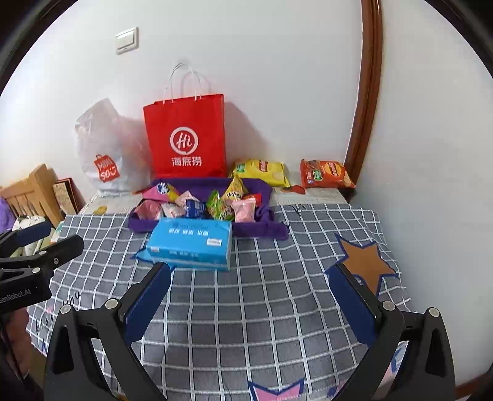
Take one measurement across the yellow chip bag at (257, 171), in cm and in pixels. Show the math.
Real size ≈ 17.3 cm
Endpoints: (233, 169), (287, 175)
Size in pixels = √((287 - 233)² + (175 - 169)²) = 54 px
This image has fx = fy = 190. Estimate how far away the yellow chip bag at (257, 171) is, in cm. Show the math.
Depth = focal length · real size / size in pixels = 190 · 17.3 / 54 = 60.9 cm
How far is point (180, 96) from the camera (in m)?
0.493
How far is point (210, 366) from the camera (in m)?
0.201
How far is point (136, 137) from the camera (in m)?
0.519
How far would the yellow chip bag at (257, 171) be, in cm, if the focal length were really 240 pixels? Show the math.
Depth = focal length · real size / size in pixels = 240 · 17.3 / 54 = 76.9 cm
